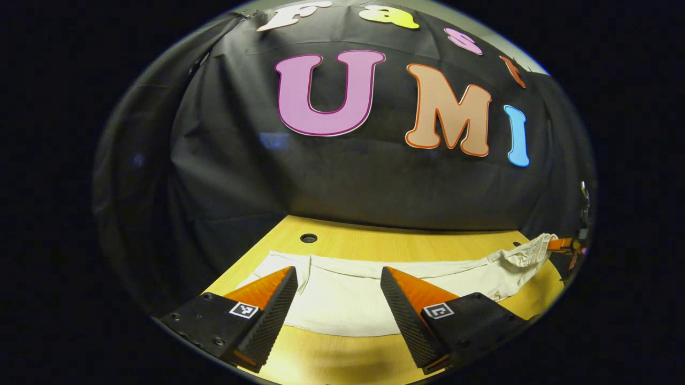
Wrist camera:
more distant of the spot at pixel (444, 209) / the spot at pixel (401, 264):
The spot at pixel (444, 209).
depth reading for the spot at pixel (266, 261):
38.4 centimeters.
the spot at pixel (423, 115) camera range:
38.3 centimeters.
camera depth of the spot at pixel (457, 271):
34.4 centimeters.
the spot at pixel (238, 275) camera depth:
31.6 centimeters.
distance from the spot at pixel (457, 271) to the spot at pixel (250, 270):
54.0 centimeters.
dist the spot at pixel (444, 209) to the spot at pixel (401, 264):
26.9 centimeters.
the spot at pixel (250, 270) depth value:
34.1 centimeters.
